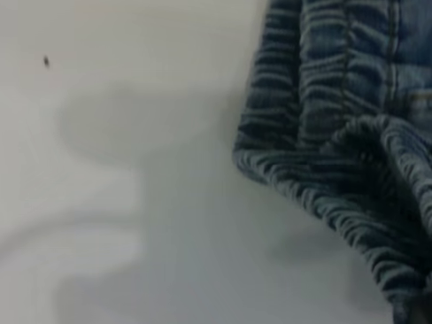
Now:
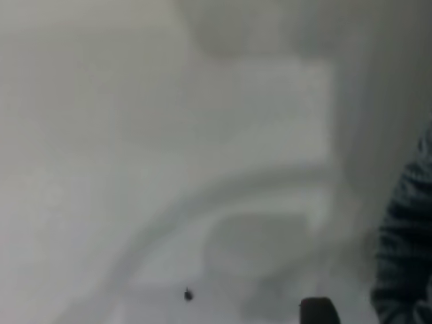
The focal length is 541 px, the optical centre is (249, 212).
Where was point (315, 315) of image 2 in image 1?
on the gripper
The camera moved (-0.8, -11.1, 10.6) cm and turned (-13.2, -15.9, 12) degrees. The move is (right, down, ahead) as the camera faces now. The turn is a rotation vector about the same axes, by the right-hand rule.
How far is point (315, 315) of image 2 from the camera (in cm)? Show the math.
Same point in image 1: it moves with the camera, so can't triangulate
Depth by eye ≈ 11.6 cm
